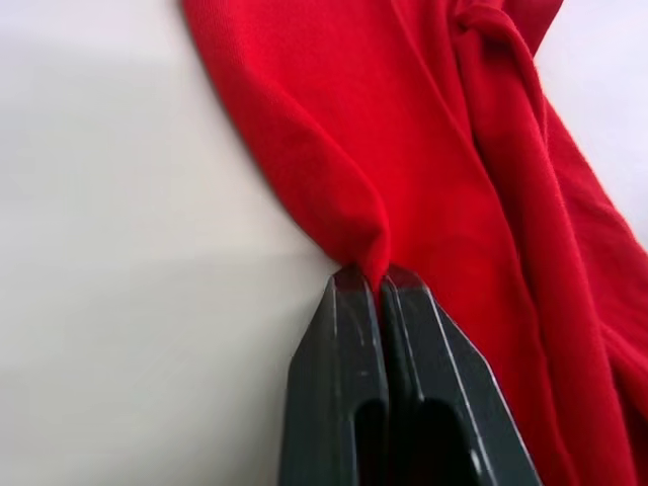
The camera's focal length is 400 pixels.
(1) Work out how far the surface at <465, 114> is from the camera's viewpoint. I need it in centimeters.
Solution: About 13.2 centimeters from the camera.
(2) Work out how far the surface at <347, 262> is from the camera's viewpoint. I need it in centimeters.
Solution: About 9.3 centimeters from the camera.
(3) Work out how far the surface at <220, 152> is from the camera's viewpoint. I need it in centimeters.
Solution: About 10.1 centimeters from the camera.
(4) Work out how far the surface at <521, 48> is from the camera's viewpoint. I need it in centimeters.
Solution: About 14.0 centimeters from the camera.
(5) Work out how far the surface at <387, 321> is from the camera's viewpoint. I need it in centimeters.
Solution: About 7.0 centimeters from the camera.
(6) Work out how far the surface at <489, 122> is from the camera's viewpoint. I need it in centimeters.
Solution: About 13.3 centimeters from the camera.
